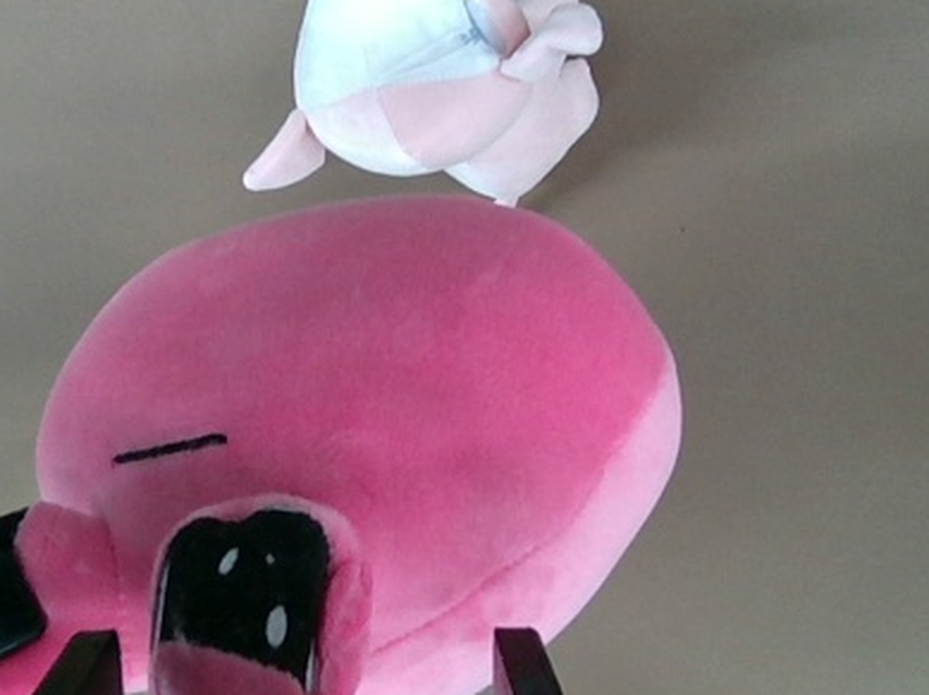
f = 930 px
gripper goes 10 mm forward, fingertips short of the toy?
1) No
2) Yes
Answer: 2
Which direction, right or left, takes the gripper closer to the dark eye?
1) right
2) left
Answer: 2
select one, left or right: which side of the toy is the dark eye on in the picture?
1) left
2) right
Answer: 1
vertically in the picture, does the dark eye go down or up to reach the toy?
1) up
2) down
Answer: 1
